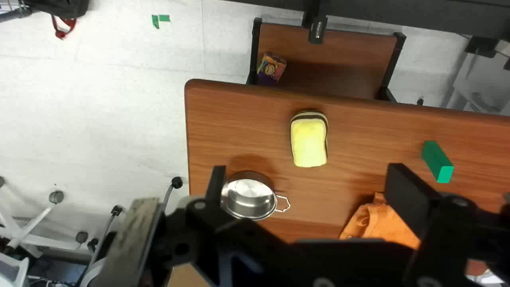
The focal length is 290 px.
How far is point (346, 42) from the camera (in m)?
1.038
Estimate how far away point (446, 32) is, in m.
1.037
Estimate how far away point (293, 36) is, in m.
1.046
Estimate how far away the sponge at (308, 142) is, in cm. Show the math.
Actual size ≈ 8.1 cm
Edges: (308, 111), (308, 167)
Size in pixels = 167 - 111 = 56 px
Depth = focal length · actual size / size in pixels = 290 · 8.1 / 56 = 41.9 cm
